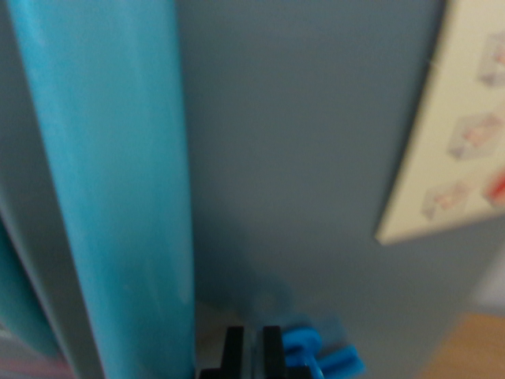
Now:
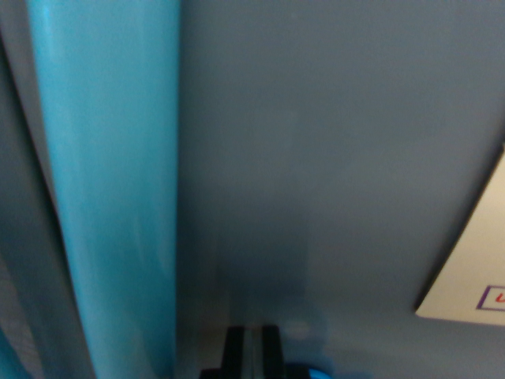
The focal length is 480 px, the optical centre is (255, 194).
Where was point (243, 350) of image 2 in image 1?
on the gripper
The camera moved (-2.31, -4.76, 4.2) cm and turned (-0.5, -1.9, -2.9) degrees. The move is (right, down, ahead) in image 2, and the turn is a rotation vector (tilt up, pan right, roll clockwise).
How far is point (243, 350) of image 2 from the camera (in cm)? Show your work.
Match in image 1: it moves with the camera, so can't triangulate
Depth by eye: about 13.2 cm
